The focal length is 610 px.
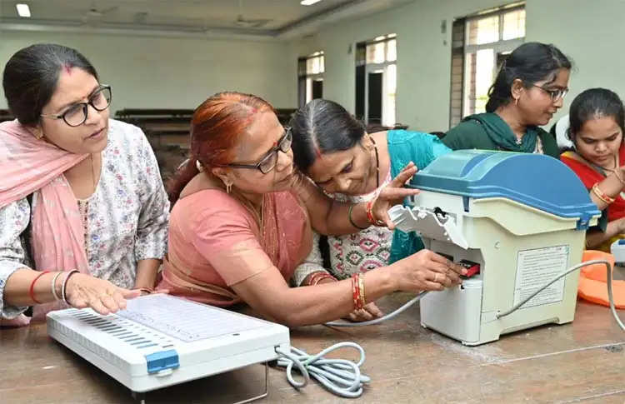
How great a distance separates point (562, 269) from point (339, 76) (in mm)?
10238

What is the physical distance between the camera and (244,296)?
1.22 metres

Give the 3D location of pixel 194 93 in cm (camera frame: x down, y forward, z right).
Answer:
(-238, 1338, -259)

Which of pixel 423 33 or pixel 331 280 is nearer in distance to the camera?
pixel 331 280

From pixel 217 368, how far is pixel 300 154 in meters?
0.63

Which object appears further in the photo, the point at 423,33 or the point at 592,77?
the point at 423,33

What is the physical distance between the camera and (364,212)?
1455 mm

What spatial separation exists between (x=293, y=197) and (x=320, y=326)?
1.04 ft

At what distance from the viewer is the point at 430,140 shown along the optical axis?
1654 millimetres

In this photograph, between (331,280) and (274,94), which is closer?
(331,280)

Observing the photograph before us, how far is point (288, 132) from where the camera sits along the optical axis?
4.27 ft

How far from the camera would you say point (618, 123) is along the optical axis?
2.21 m

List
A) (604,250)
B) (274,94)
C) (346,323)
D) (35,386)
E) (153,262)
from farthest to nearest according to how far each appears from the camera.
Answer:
(274,94)
(604,250)
(153,262)
(346,323)
(35,386)

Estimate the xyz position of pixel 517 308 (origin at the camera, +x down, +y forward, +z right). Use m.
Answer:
(0.21, 1.22, 0.41)

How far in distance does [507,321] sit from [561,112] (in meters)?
4.99

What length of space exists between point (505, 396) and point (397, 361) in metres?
0.21

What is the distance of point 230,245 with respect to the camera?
1197mm

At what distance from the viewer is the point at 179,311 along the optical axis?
44.6 inches

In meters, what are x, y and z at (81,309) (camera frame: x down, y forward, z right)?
(0.21, 1.18, -0.45)

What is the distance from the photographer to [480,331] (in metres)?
1.18

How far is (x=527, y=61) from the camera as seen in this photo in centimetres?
205

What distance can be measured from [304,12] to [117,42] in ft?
14.8

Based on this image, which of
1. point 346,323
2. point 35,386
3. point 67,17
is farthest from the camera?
point 67,17
